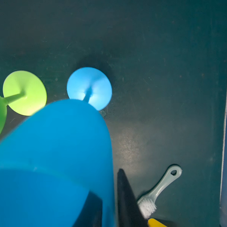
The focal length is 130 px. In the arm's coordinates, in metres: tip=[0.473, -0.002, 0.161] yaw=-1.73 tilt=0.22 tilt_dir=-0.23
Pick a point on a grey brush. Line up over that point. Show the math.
Grey brush: at (159, 189)
Going straight down, the gripper lands at: (105, 112)
Error right in the image ~ 0.117 m
Error up in the image ~ -0.163 m
Image right, in the arm's axes = (cos(yaw), sin(yaw)) = (cos(-1.73), sin(-1.73)) = (-0.159, -0.987)
Image up, in the arm's axes = (-sin(yaw), cos(yaw)) = (0.987, -0.159)
Move = error right * image right + error up * image up = 0.117 * (-0.159, -0.987) + (-0.163) * (0.987, -0.159) = (-0.179, -0.090) m
Goal = tip + move = (0.473, -0.002) + (-0.179, -0.090) = (0.294, -0.092) m
Distance to move = sqrt((-0.179)**2 + (-0.090)**2) = 0.200 m
Lined up already (within 0.02 m)? 0.200 >= 0.02, so no
